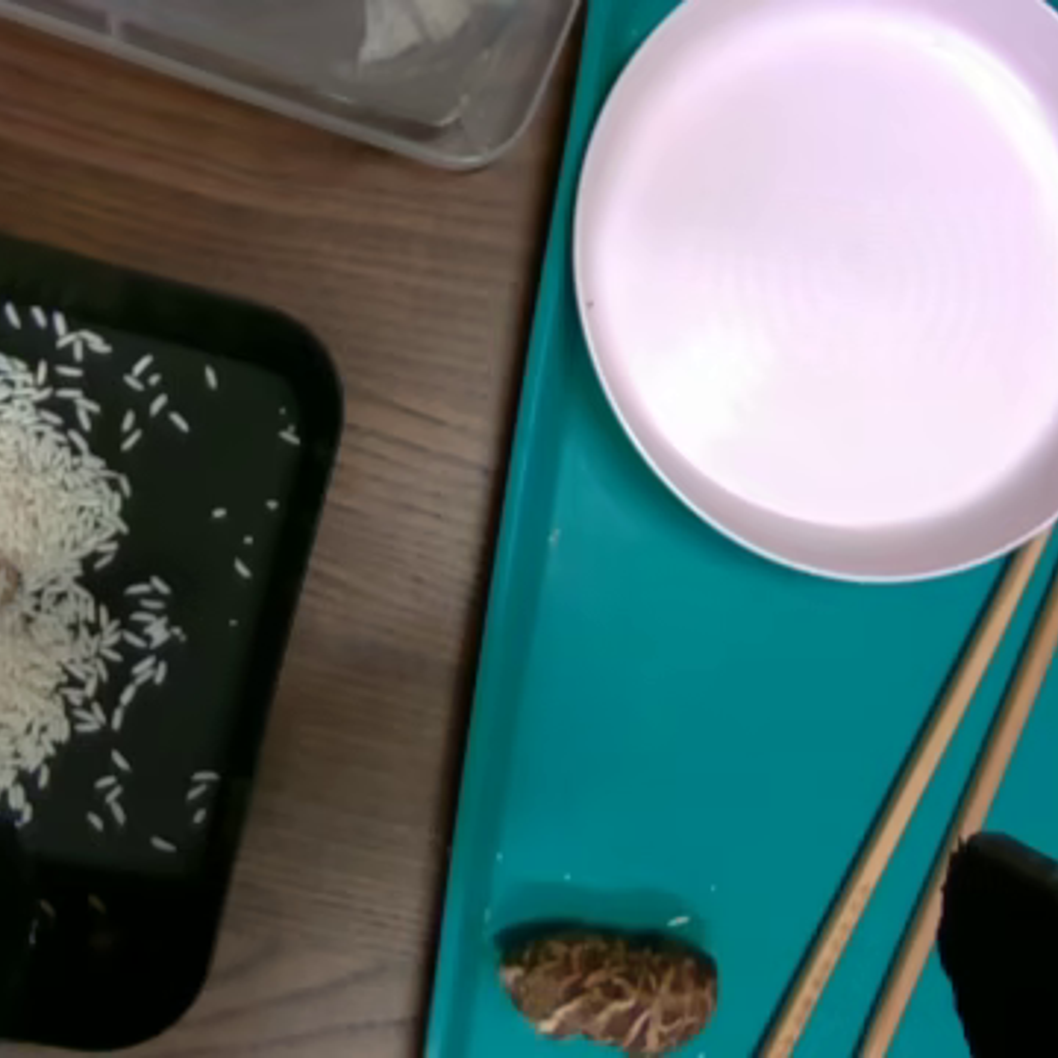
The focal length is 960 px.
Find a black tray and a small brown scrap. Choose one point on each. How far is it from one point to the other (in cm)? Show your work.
Black tray: pixel (124, 930), depth ≈ 26.4 cm
Small brown scrap: pixel (615, 988), depth ≈ 26.2 cm
Offset across the image ≈ 13.7 cm
Depth offset = 26.4 − 26.2 = 0.2 cm
Straight-line distance = √(offset across the image² + depth offset²) = √(13.7² + 0.2²) = 13.7 cm
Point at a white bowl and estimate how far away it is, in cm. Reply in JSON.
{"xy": [871, 224], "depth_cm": 29.3}
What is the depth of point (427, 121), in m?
0.27
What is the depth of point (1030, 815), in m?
0.31
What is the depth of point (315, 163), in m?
0.27
